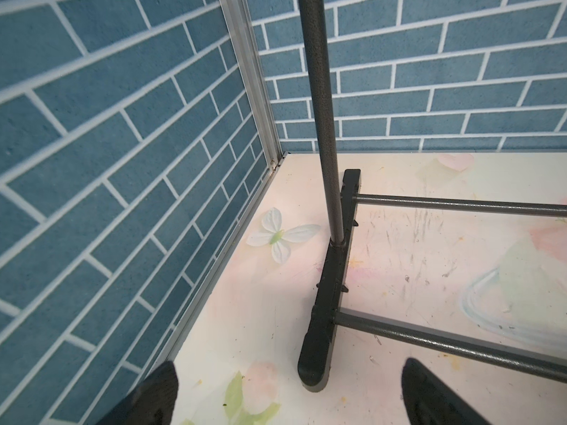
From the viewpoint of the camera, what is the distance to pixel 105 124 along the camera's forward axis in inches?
10.05

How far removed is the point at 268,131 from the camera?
51.0 cm

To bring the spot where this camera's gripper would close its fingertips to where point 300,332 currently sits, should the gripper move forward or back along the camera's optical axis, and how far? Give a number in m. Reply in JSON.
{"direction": "forward", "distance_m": 0.166}

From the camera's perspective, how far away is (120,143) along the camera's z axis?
270 mm

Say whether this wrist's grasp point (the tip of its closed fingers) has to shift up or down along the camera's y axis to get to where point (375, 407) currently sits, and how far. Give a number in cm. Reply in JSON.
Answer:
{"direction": "down", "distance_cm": 10.4}

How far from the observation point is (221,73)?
1.343ft

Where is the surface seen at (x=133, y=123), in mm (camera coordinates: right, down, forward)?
(-170, -94, 282)

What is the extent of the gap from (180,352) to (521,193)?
0.485 metres

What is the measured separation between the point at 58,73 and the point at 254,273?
27.2 centimetres

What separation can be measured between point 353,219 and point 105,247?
30.7 cm

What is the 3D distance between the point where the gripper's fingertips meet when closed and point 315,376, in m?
0.144

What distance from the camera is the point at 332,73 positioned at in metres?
0.412

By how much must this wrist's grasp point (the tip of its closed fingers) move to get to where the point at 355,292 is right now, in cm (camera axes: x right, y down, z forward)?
(8.3, 3.3, 18.4)

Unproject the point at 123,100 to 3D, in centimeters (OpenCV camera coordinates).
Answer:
(-17.3, -11.2, 26.9)

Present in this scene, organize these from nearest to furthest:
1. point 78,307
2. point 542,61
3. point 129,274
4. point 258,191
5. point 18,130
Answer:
point 18,130 < point 78,307 < point 129,274 < point 542,61 < point 258,191

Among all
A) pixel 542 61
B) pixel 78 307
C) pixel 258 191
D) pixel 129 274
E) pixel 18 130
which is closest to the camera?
pixel 18 130

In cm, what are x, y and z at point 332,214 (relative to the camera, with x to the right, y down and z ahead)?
(5.6, 0.4, 26.6)

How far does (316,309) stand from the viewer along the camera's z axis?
0.824 feet

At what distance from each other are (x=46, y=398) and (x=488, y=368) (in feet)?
1.353

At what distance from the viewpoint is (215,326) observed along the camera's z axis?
0.288m

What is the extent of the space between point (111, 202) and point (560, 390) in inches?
17.56

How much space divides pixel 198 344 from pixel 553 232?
17.26 inches

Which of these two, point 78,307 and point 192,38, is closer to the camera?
point 78,307

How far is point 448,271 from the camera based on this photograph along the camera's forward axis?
268 mm

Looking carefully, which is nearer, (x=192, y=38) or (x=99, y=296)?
(x=99, y=296)

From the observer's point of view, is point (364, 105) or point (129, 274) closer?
point (129, 274)

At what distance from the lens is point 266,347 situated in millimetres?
255
